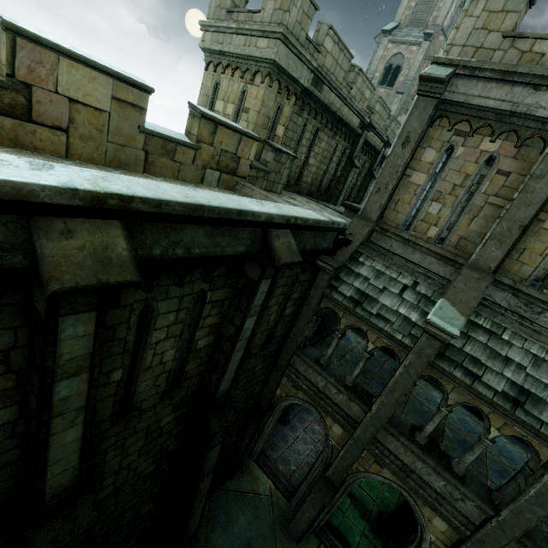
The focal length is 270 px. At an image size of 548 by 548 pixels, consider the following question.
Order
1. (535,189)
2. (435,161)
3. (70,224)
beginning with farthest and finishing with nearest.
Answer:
1. (435,161)
2. (535,189)
3. (70,224)

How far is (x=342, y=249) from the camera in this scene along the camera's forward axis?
8047 millimetres

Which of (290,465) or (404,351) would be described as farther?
(290,465)

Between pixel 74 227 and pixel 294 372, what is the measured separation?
8.21 metres

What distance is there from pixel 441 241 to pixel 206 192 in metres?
9.29

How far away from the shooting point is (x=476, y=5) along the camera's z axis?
6473mm

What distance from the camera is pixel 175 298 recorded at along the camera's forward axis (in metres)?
4.50

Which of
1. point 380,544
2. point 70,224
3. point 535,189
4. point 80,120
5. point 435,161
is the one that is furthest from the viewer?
point 380,544

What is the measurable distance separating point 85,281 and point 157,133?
205 inches

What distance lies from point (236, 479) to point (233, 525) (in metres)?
1.44

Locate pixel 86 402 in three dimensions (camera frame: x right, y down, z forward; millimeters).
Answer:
(-2446, 1673, 3582)

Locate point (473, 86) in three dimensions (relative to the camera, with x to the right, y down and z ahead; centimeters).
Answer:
(483, -454, 661)

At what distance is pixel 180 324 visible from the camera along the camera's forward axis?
16.1 feet

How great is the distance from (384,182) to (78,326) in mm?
8037

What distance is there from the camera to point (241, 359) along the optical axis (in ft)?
21.0

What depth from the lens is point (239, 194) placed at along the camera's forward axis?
872 cm

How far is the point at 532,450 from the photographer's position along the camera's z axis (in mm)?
6043

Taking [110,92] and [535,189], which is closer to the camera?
[110,92]

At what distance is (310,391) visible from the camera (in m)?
8.90

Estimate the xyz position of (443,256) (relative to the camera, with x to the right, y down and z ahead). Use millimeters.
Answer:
(4593, -477, 7441)

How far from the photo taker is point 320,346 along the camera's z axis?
11539 millimetres

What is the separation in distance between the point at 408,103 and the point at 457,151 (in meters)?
25.9

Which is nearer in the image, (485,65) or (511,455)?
(485,65)
